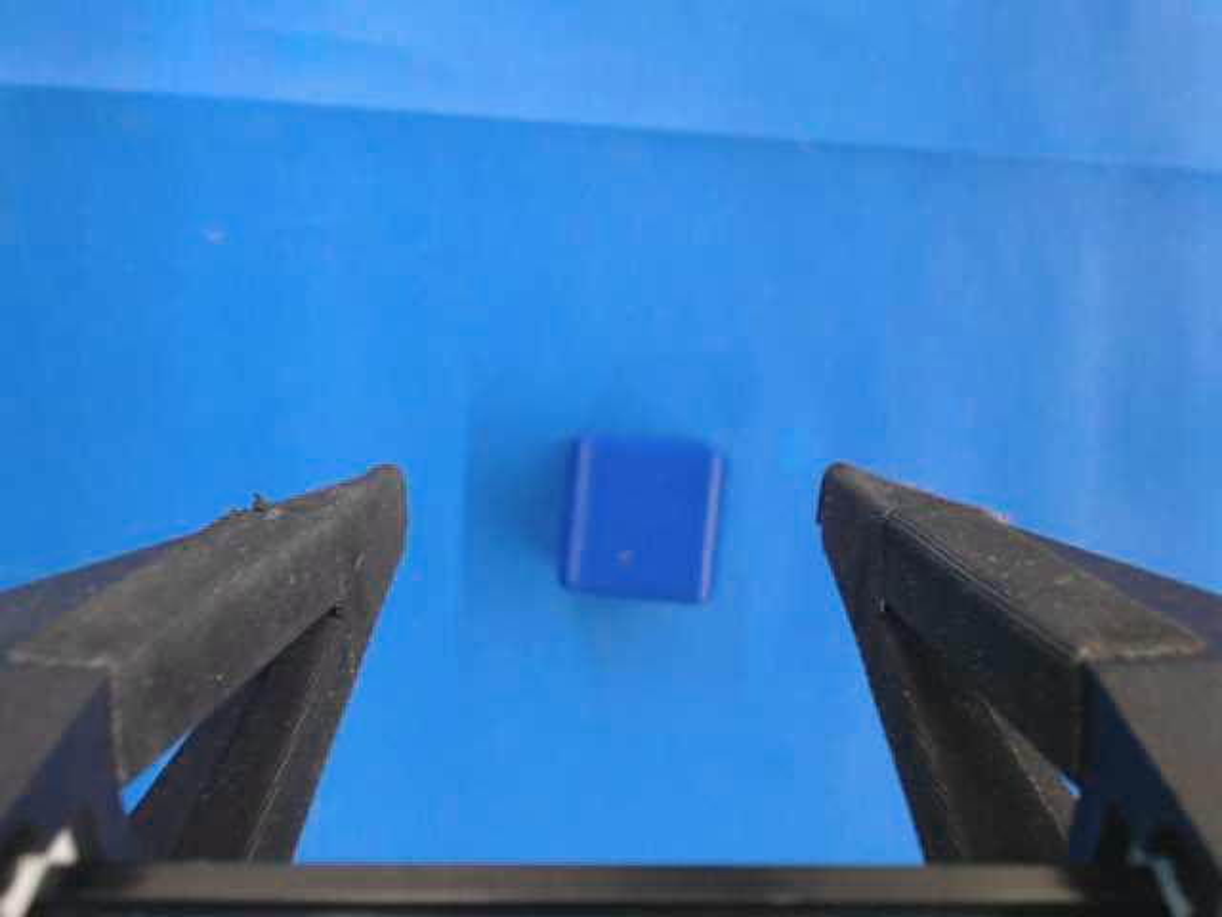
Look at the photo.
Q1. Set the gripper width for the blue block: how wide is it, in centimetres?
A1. 4 centimeters.

